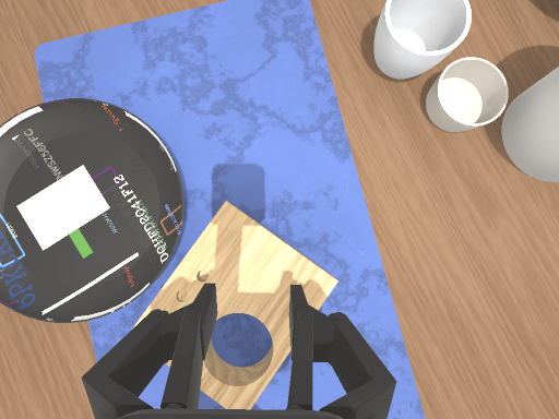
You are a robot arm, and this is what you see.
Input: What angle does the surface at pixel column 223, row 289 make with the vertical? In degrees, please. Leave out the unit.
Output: 90
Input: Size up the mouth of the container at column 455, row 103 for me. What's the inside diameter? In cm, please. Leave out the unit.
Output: 4
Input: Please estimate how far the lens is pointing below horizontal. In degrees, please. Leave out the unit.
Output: 86
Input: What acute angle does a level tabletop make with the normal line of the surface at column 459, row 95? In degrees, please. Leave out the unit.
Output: 90
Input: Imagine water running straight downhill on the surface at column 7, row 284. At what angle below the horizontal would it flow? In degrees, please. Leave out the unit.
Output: 27
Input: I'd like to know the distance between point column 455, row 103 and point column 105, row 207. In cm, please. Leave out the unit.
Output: 27
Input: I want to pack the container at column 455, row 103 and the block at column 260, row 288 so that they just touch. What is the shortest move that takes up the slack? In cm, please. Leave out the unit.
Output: 13
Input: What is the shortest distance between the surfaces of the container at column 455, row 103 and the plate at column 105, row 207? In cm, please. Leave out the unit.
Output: 18
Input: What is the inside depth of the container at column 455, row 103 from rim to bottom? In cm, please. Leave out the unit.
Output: 2
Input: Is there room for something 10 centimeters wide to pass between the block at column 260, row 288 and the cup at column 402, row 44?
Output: yes
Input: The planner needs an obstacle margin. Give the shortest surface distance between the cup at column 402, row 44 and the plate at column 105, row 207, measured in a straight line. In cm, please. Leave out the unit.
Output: 16
